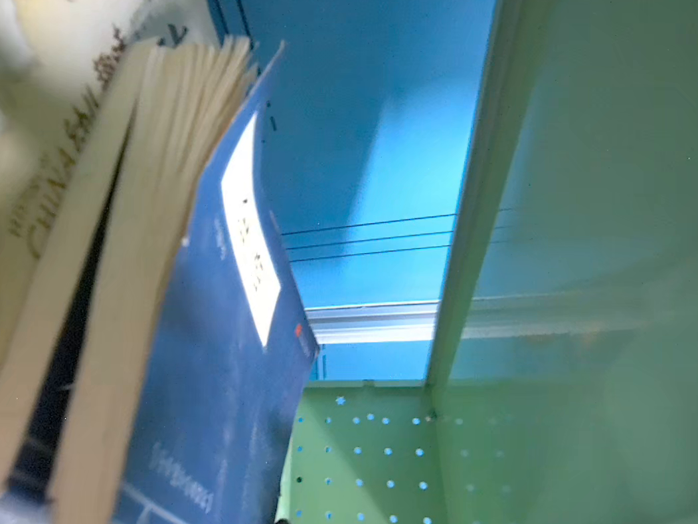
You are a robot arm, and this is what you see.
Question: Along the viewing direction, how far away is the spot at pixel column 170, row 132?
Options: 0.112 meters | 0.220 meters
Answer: 0.112 meters

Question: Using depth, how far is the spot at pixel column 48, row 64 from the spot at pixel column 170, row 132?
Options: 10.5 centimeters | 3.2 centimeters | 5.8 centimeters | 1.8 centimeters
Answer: 3.2 centimeters

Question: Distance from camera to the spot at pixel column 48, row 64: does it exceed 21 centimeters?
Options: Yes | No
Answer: No

